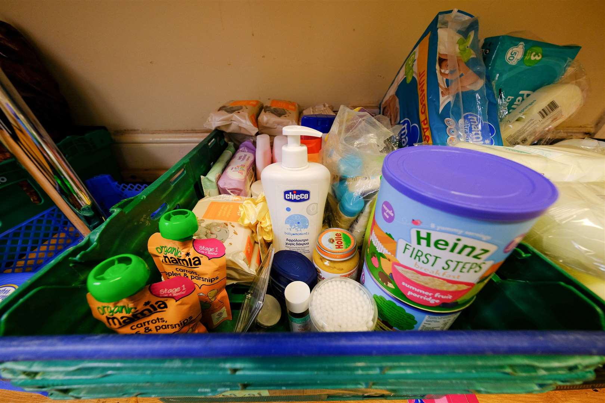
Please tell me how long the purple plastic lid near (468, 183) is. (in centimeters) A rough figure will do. Around 12 centimetres long.
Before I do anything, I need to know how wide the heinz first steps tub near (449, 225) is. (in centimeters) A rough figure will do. Roughly 11 centimetres.
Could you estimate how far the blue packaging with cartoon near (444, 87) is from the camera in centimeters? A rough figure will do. Looks like 33 centimetres.
